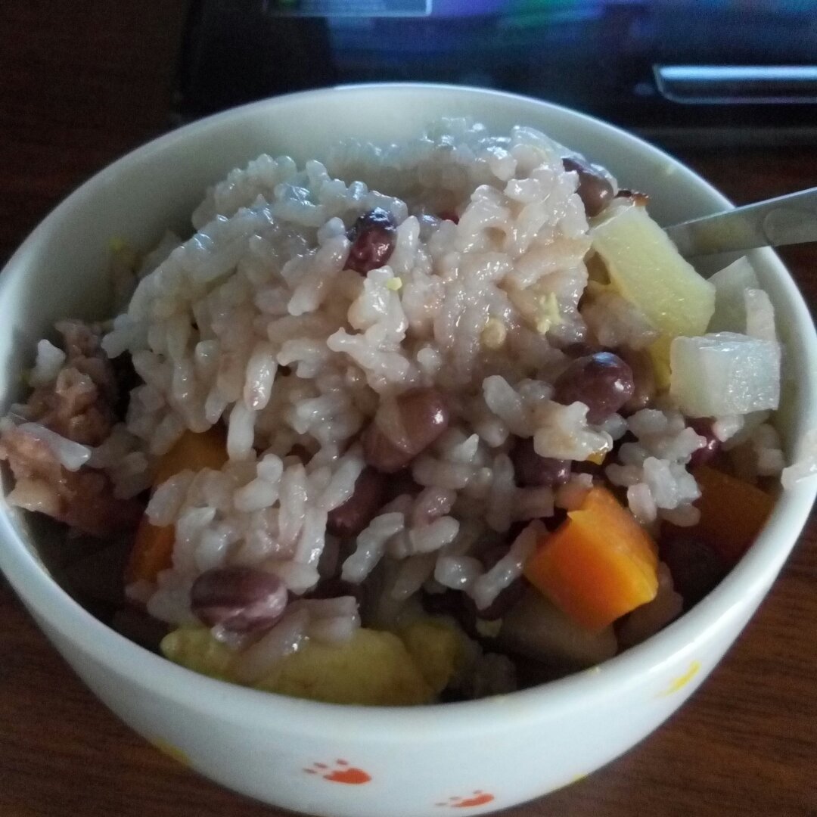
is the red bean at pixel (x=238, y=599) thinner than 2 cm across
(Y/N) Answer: Y
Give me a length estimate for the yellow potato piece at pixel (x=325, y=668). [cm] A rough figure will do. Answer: around 4 cm
